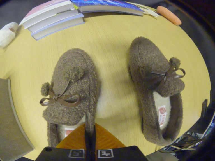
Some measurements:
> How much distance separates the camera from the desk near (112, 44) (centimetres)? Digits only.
20.9
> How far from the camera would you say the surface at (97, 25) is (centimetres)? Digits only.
22.8
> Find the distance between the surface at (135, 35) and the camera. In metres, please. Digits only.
0.227
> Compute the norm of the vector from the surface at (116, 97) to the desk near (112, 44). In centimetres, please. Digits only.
14.2
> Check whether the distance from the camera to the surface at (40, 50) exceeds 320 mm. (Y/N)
N
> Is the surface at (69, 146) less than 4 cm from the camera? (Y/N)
N
